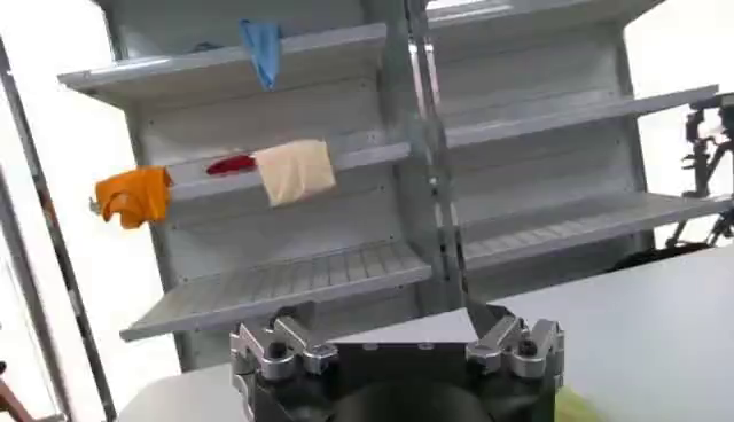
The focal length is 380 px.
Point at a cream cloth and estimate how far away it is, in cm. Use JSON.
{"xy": [294, 164], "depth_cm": 104.3}
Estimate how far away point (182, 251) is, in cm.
139.4
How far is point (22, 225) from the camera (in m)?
1.580
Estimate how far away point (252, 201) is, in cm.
139.9
